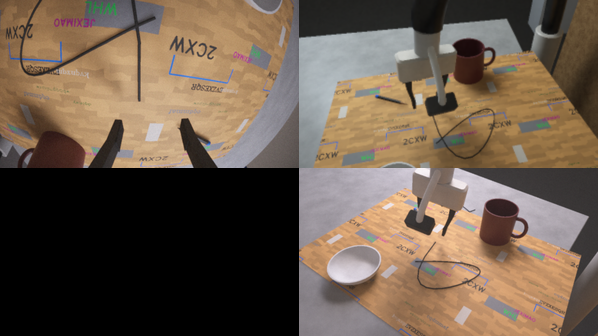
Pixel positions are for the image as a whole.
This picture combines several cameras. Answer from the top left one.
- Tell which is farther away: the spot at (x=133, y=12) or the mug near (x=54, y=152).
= mug near (x=54, y=152)
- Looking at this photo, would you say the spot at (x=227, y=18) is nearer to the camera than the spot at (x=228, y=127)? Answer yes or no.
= yes
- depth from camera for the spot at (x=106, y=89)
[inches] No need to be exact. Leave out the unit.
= 5
